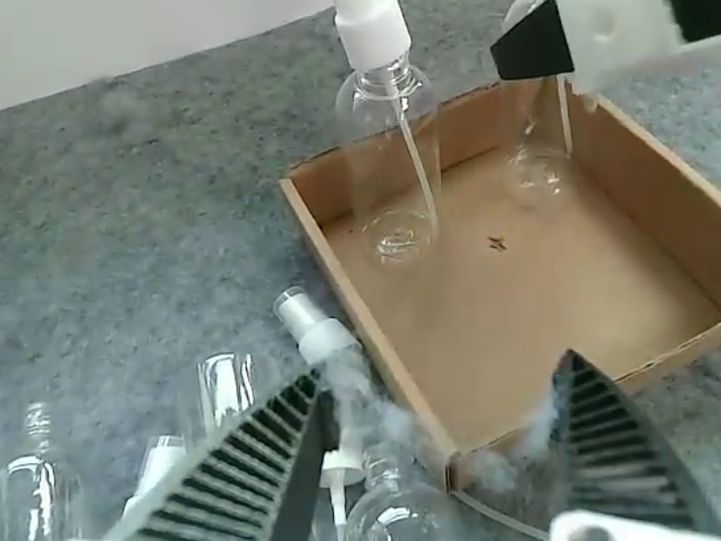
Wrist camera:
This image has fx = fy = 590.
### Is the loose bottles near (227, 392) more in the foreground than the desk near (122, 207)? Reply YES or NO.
YES

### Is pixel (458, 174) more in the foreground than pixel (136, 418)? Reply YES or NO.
NO

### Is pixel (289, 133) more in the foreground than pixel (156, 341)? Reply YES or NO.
NO

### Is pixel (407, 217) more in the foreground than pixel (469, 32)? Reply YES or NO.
YES

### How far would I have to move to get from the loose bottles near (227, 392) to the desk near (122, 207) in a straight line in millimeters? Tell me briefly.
approx 137 mm

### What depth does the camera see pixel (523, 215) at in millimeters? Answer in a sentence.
I'd estimate 298 mm.

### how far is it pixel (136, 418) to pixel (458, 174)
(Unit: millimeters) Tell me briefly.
roughly 198 mm

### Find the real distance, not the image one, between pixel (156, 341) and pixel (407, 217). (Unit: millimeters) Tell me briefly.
Close to 131 mm.

